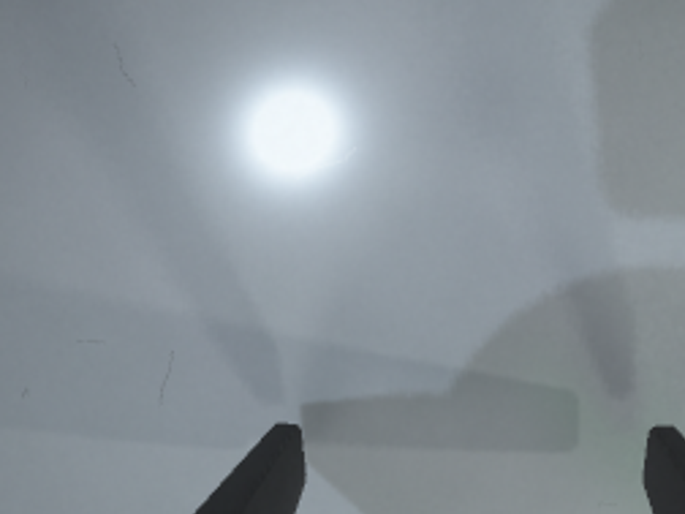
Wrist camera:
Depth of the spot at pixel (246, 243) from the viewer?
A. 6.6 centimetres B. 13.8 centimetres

B

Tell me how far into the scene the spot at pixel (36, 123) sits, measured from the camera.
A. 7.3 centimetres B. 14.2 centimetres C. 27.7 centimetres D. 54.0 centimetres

B

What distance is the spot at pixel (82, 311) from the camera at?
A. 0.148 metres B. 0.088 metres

A

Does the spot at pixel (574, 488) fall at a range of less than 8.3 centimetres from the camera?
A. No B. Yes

A

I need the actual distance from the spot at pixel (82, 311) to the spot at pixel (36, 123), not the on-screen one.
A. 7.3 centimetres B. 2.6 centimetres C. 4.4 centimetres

C

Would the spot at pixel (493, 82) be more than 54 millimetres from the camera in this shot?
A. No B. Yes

B

